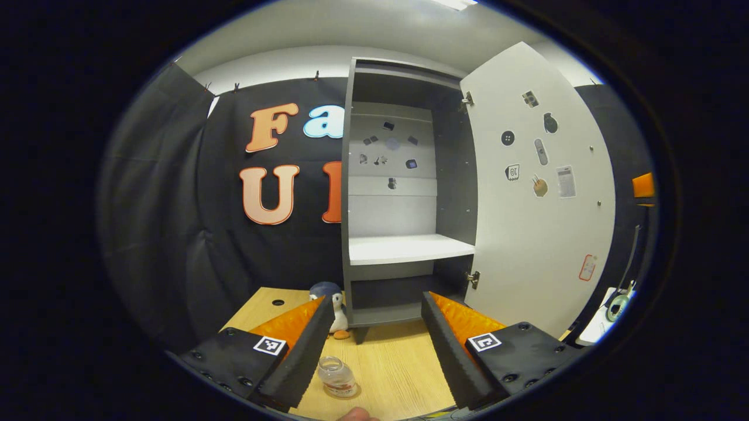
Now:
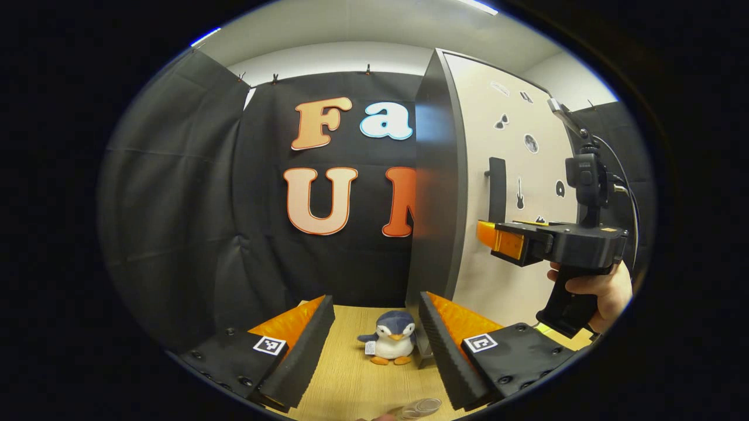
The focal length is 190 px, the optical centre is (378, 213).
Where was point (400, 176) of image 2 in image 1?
[335, 169]
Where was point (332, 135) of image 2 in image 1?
[279, 137]
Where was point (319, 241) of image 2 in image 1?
[270, 230]
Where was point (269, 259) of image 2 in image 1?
[231, 250]
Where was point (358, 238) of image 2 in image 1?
[302, 225]
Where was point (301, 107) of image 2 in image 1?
[255, 114]
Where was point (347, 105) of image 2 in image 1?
[294, 110]
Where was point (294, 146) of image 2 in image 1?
[247, 149]
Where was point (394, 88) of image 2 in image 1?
[336, 92]
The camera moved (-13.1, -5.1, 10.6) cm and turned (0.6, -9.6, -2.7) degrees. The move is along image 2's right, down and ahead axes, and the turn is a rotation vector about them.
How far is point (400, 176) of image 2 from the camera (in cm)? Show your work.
In image 1: (335, 169)
Lens distortion: too large to triangulate
Depth by eye ~ 70.9 cm
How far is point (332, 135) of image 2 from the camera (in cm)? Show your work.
In image 1: (279, 137)
Lens distortion: too large to triangulate
Depth by eye ~ 73.4 cm
